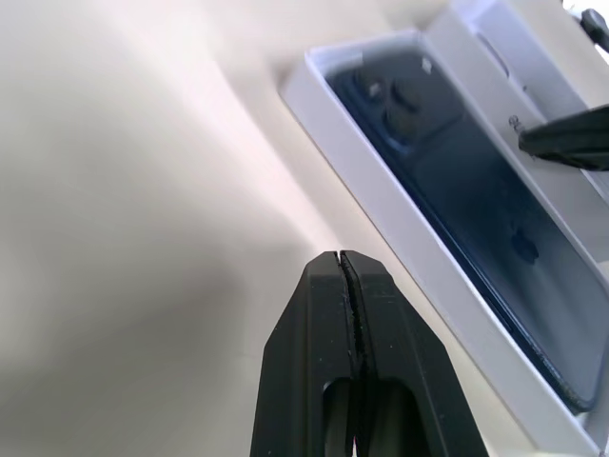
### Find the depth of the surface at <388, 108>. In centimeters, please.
Looks like 14 cm.

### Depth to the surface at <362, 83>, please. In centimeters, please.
The camera is 14 cm from the surface at <362, 83>.

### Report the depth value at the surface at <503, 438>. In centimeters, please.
12 cm from the camera.

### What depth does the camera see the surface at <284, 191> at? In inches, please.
The camera is 5 in from the surface at <284, 191>.

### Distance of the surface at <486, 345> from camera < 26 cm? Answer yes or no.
Yes

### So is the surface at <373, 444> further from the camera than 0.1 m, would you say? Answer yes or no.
No

